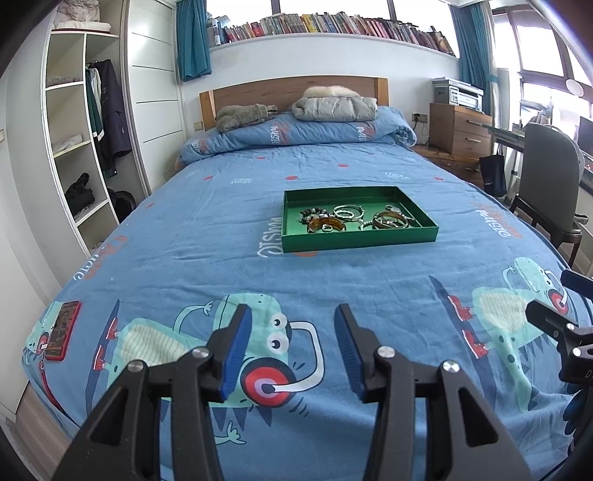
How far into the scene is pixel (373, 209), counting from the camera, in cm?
50.9 cm.

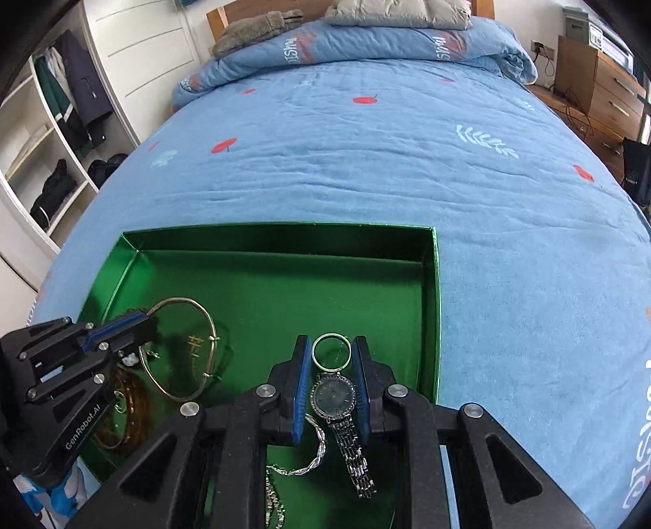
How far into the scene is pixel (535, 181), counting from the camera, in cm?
20.2 cm.

